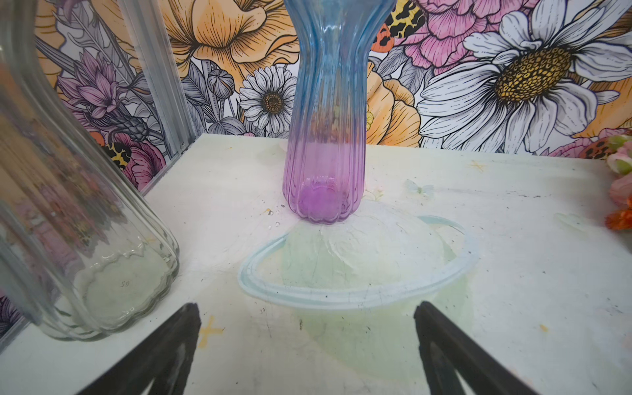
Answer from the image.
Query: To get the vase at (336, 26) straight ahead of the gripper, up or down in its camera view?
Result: Up.
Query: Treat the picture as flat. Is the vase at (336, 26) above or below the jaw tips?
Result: Above.
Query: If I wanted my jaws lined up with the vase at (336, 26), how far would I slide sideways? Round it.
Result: 1 in right.
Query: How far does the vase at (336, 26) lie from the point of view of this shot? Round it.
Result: 7 in.
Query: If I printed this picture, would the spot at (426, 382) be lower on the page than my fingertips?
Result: Yes.
